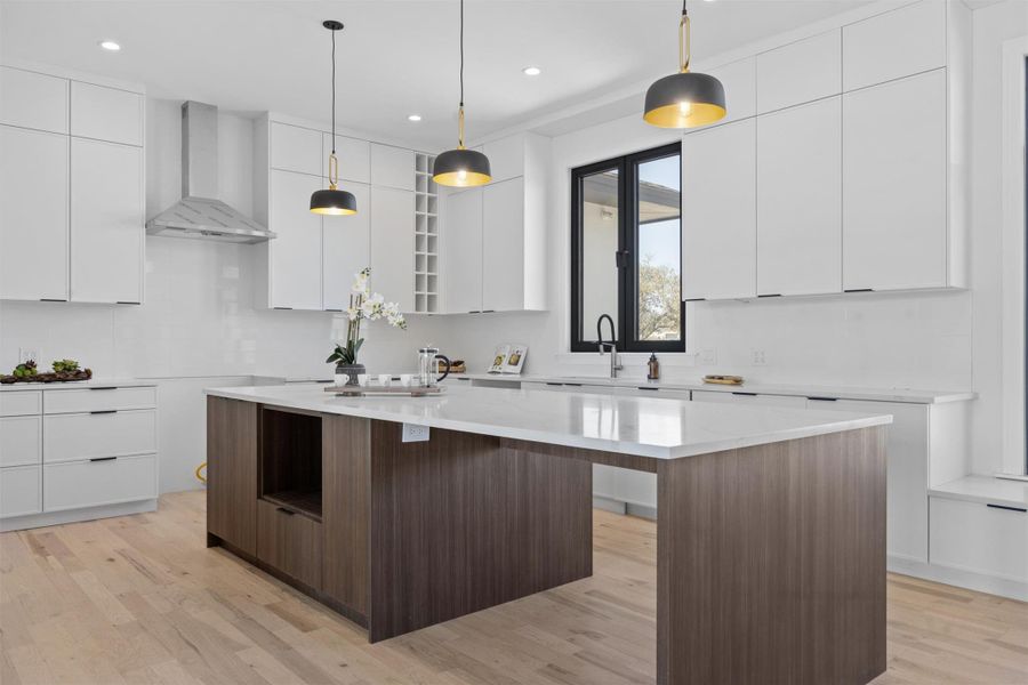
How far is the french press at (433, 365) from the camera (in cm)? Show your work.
Opposite edges: (431, 347), (431, 387)
Real span ~ 19.4 cm
Span in the image = 387 - 347 = 40 px
Focal length ~ 710 px
Depth = focal length * real span / span in the image = 710 * 19.4 / 40 = 344.3 cm
